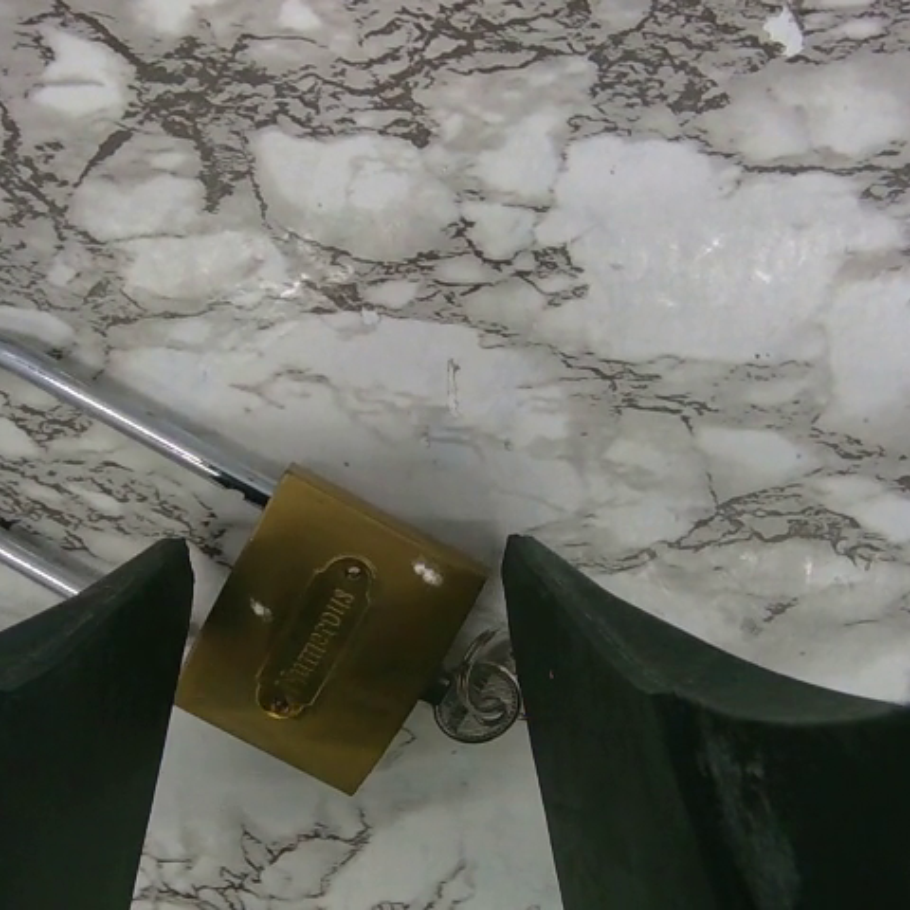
- In this image, how far are the gripper's fingertips from the padlock located at (x=344, y=605)? In mm, please. Roughly is fine. Digits only.
= 10
